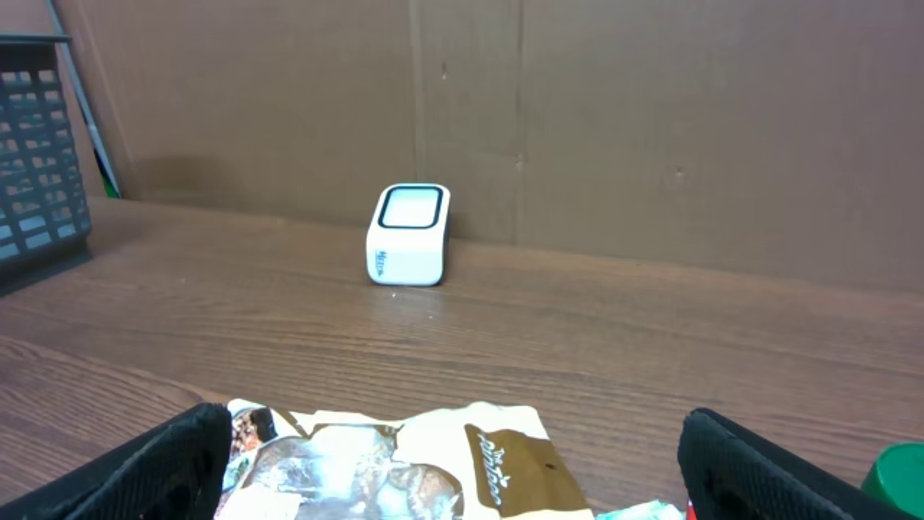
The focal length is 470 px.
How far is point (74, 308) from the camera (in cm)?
52.2
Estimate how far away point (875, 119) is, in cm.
45.4
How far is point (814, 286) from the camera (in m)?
0.519
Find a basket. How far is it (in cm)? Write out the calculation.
Pixel: (44, 200)
Endpoints: (45, 36), (45, 256)
Size in the image = 256 - 36 = 220 px
Physical size: about 26.0 cm
Depth = focal length * physical size / size in the image = 470 * 26.0 / 220 = 55.5 cm
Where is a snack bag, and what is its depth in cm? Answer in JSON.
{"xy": [448, 464], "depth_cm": 28.1}
